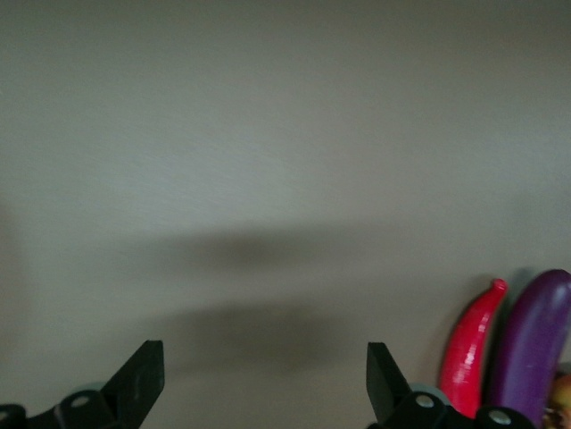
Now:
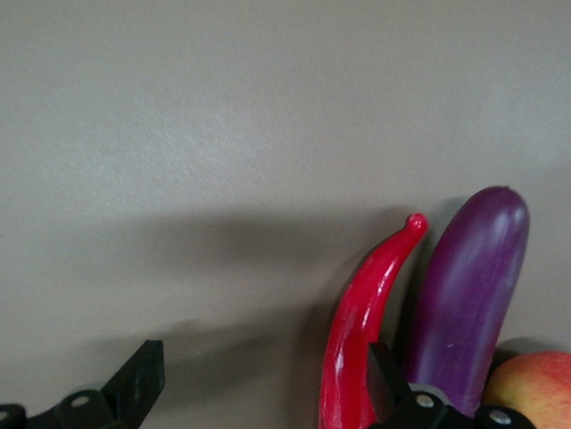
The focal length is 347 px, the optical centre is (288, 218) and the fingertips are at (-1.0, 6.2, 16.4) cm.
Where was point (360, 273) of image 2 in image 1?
[466, 318]
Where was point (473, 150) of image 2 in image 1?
[536, 236]
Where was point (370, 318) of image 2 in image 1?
[475, 348]
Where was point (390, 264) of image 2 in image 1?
[484, 312]
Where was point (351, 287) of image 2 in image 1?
[461, 327]
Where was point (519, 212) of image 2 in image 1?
out of view
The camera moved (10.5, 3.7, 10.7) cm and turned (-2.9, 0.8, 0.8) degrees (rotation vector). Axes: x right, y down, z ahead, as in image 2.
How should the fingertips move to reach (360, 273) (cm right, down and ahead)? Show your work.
In image 1: (466, 318)
Lens distortion: small
Corrected for the turn = (466, 318) rotated by (2.9, -0.8, -0.8) degrees = (459, 296)
Shift in x = 459 - 360 = 99 px
Pixels from centre = 459 - 288 = 171 px
Depth = (focal length × move right - pixels from centre × move ahead) / shift = (347 × 10.5 - 171 × 10.7) / 99 = (3643.5 - 1829.7) / 99 = 1813.8 / 99 = 18.3 cm
Right of the camera = (x - centre x) × depth / focal length = (360 - 288) × 18.3 / 347 = 3.8 cm
Down from the camera = (y - centre y) × depth / focal length = (273 - 218) × 18.3 / 347 = 2.9 cm
Offset = (right, down, depth) - fingertips = (3.8, 2.9, 18.3) - (-1.0, 6.2, 16.4) = (4.8, -3.3, 1.9) cm
Would the fingertips close on that exact spot? no
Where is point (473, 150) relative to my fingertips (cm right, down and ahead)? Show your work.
In image 1: (536, 236)
Lens distortion: small
Corrected for the turn = (536, 236) rotated by (2.9, -0.8, -0.8) degrees = (529, 215)
Shift in y = 215 - 150 = 65 px
Pixels from centre = 215 - 218 = -3 px
Depth = (focal length × move down - pixels from centre × move ahead) / shift = (347 × 3.7 - (-3) × 10.7) / 65 = (1283.9 - (-32.1)) / 65 = 1316 / 65 = 20.2 cm
Right of the camera = (x - centre x) × depth / focal length = (473 - 288) × 20.2 / 347 = 10.8 cm
Down from the camera = (y - centre y) × depth / focal length = (150 - 218) × 20.2 / 347 = -4.0 cm
Offset = (right, down, depth) - fingertips = (10.8, -4.0, 20.2) - (-1.0, 6.2, 16.4) = (11.8, -10.2, 3.8) cm
Would the fingertips close on that exact spot? no
